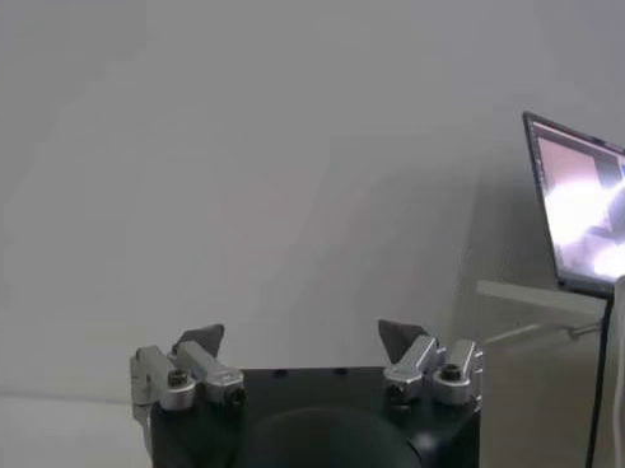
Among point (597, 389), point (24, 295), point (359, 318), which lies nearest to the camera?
point (597, 389)

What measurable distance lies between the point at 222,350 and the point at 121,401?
0.13 metres

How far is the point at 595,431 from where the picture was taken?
0.37 metres

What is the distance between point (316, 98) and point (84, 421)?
1.571 feet

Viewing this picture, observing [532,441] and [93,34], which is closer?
[93,34]

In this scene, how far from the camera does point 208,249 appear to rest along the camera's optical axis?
527mm

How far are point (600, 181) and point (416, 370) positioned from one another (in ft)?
2.05

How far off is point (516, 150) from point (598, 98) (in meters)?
0.23

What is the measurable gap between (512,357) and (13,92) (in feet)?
2.20

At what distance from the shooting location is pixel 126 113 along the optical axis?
1.617ft

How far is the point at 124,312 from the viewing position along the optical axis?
0.49 metres

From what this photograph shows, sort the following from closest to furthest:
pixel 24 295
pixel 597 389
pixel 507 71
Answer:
pixel 597 389, pixel 24 295, pixel 507 71

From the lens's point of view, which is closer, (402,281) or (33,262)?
(33,262)

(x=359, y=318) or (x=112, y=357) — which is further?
(x=359, y=318)

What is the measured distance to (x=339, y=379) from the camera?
0.537 ft

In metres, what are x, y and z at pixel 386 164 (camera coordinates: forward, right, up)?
(0.624, 0.107, 0.101)

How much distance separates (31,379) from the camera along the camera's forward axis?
0.45 meters

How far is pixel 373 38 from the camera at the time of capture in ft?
2.00

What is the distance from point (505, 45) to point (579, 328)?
48.6 centimetres

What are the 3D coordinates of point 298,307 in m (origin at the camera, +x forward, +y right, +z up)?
(0.569, -0.020, -0.100)

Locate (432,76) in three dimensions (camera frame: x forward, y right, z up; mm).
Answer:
(651, 182, 239)

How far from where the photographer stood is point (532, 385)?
1.854ft

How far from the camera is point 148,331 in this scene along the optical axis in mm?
496
